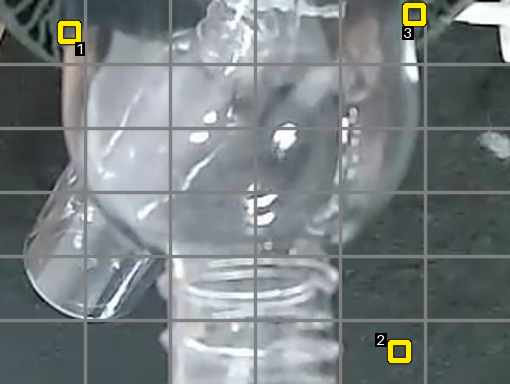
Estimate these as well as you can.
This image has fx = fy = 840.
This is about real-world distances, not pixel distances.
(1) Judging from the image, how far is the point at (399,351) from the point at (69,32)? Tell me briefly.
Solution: It comes to 23.6 cm.
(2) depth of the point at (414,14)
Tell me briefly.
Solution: That's 13.7 cm.
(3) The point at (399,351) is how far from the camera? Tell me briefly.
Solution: Somewhere near 33.3 cm.
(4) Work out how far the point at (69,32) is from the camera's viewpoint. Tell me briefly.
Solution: 13.1 cm, roughly.
